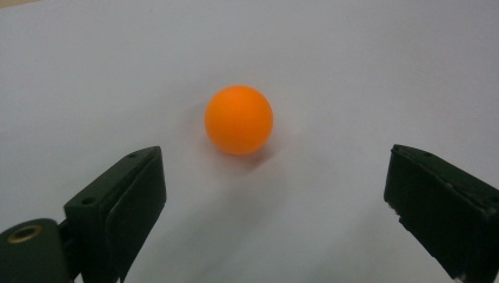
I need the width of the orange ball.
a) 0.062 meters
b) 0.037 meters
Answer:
b
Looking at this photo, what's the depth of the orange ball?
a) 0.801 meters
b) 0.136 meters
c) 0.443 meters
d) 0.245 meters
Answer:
b
